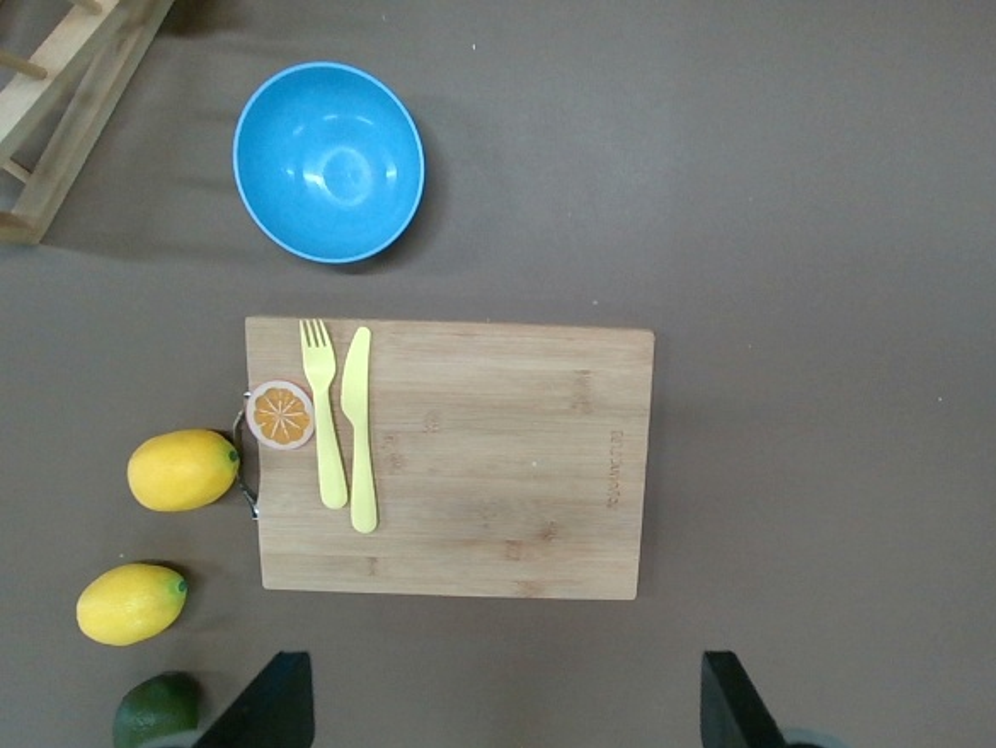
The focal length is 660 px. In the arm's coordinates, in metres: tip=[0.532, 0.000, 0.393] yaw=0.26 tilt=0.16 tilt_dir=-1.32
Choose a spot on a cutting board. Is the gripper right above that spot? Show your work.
Cutting board: at (508, 426)
Going straight down, the gripper lands at: (537, 375)
Gap right in the image ≈ -0.025 m
Gap up in the image ≈ -0.042 m
Image right, in the arm's axes = (cos(yaw), sin(yaw)) = (cos(0.26), sin(0.26)) = (0.966, 0.257)
Image up, in the arm's axes = (-sin(yaw), cos(yaw)) = (-0.257, 0.966)
Move = gap right · image right + gap up · image up = -0.025 · (0.966, 0.257) + (-0.042) · (-0.257, 0.966) = (-0.013, -0.047) m
Goal = tip + move = (0.532, 0.000) + (-0.013, -0.047) = (0.519, -0.047) m
Length of the move = √((-0.013)² + (-0.047)²) = 0.049 m
Lined up (within 0.02 m)? 0.049 ≥ 0.02, so no
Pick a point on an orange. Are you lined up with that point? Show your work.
Orange: at (278, 408)
Going straight down, the gripper lands at: (537, 375)
Gap right in the image ≈ -0.211 m
Gap up in the image ≈ -0.020 m
Image right, in the arm's axes = (cos(yaw), sin(yaw)) = (cos(0.26), sin(0.26)) = (0.966, 0.257)
Image up, in the arm's axes = (-sin(yaw), cos(yaw)) = (-0.257, 0.966)
Move = gap right · image right + gap up · image up = -0.211 · (0.966, 0.257) + (-0.020) · (-0.257, 0.966) = (-0.199, -0.074) m
Goal = tip + move = (0.532, 0.000) + (-0.199, -0.074) = (0.333, -0.074) m
Length of the move = √((-0.199)² + (-0.074)²) = 0.212 m
Lined up (within 0.02 m)? 0.212 ≥ 0.02, so no
